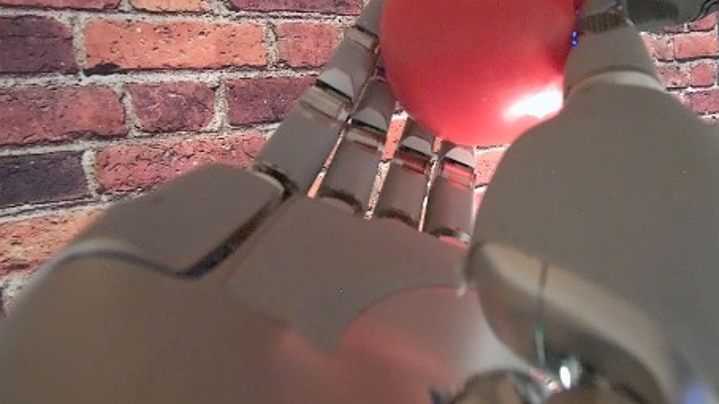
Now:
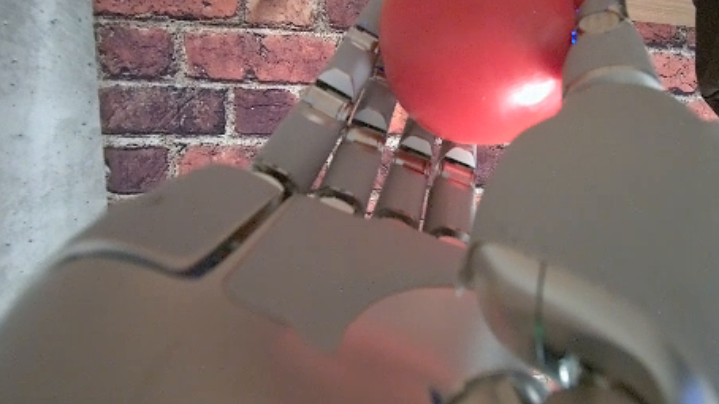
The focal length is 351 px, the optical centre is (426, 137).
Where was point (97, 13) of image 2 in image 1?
out of view
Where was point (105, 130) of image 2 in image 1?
out of view
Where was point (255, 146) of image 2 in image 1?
[14, 90]
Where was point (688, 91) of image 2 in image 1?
hidden
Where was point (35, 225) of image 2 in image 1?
out of view
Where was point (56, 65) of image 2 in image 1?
out of view
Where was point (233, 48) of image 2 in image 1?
out of view
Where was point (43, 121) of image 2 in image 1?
out of view
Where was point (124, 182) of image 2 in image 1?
out of view
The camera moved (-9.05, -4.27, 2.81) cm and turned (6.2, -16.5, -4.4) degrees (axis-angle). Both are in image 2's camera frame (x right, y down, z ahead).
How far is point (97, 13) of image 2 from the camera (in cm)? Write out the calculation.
Same point in image 1: out of view, so can't triangulate
Depth ≈ 43.2 cm
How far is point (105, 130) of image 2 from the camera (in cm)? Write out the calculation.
Same point in image 1: out of view, so can't triangulate
Depth ≈ 44.2 cm
